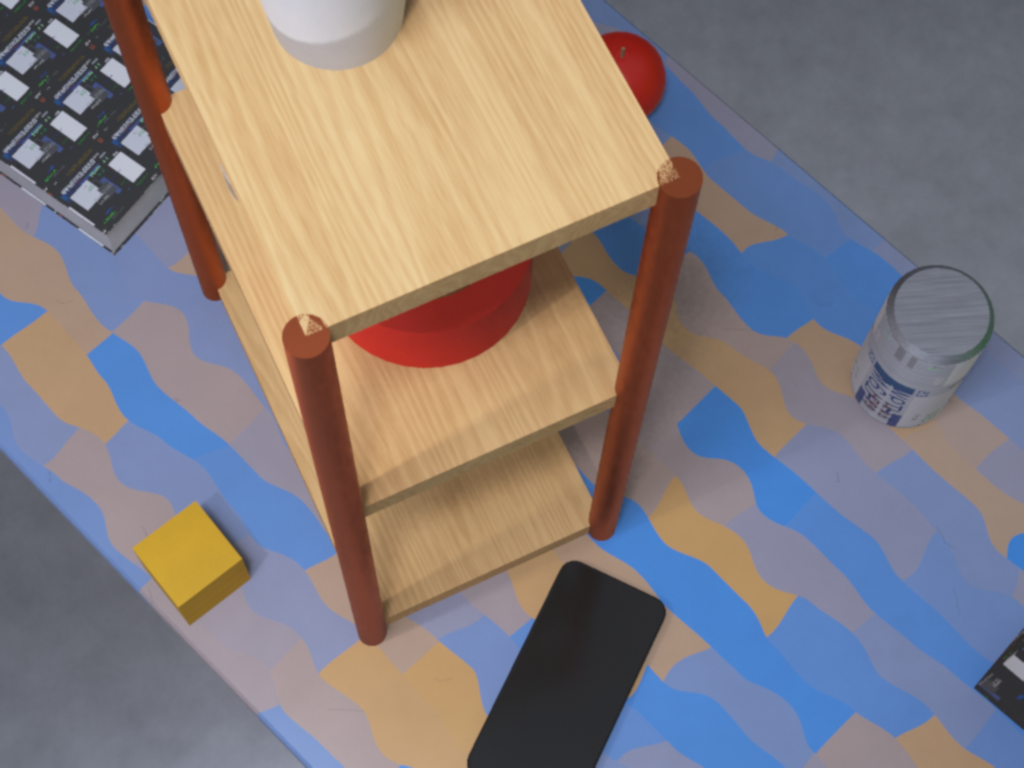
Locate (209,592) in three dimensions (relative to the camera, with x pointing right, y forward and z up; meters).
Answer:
(-0.187, 1.146, -0.129)

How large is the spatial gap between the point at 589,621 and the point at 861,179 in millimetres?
1270

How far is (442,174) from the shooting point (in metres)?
0.737

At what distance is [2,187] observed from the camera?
127.8 centimetres

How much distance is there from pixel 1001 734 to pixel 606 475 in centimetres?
31.1

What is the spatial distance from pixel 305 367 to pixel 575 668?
49.2 cm

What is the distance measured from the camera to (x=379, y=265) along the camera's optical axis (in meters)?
0.723

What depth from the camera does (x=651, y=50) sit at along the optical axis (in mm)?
1266

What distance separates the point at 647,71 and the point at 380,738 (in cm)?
47.6

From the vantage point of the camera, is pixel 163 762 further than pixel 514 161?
Yes

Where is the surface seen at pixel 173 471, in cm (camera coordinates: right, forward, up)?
(-22.0, 120.8, -5.7)

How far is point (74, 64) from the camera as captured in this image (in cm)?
127.5

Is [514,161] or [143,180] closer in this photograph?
[514,161]

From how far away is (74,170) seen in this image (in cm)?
124.6

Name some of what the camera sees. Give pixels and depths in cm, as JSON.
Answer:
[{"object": "can", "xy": [921, 345], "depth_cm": 111.7}]

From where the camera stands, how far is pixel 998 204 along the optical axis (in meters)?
2.301

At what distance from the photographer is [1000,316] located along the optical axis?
7.374 ft

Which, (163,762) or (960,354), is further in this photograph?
(163,762)
